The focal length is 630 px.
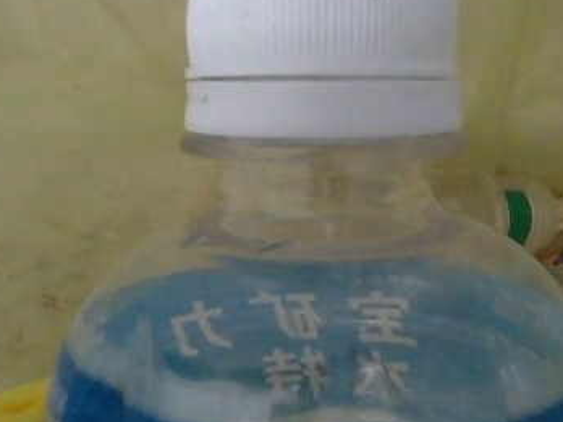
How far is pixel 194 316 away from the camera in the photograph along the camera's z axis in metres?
0.067

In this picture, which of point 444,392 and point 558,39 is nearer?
point 444,392

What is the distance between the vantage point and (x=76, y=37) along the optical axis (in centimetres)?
14.6

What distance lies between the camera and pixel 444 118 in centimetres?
7.9

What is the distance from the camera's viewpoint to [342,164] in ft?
0.251

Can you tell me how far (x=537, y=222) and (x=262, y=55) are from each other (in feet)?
0.877

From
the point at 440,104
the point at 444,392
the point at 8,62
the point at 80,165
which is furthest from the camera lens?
the point at 80,165

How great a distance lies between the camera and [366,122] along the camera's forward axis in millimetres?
75

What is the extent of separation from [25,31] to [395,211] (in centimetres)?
9.9

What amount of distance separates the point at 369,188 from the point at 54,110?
0.104 meters

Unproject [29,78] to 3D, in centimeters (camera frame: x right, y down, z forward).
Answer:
(-5.7, -3.0, 14.5)

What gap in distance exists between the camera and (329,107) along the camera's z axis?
74 mm

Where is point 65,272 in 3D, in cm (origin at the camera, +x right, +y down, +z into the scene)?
(-6.5, 1.8, 19.7)

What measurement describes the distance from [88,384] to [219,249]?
0.066 feet

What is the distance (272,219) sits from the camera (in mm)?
79

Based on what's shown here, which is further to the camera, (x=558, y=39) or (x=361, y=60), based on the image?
(x=558, y=39)

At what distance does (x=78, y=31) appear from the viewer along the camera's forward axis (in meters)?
0.145

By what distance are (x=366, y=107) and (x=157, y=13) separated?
3.83 inches

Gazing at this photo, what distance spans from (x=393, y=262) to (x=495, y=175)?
0.251 metres

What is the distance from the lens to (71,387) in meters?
0.070

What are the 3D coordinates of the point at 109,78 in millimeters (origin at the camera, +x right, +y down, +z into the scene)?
(-43, -34, 160)

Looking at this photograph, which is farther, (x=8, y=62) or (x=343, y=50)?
(x=8, y=62)

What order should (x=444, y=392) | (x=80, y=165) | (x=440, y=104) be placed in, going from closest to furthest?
(x=444, y=392) → (x=440, y=104) → (x=80, y=165)
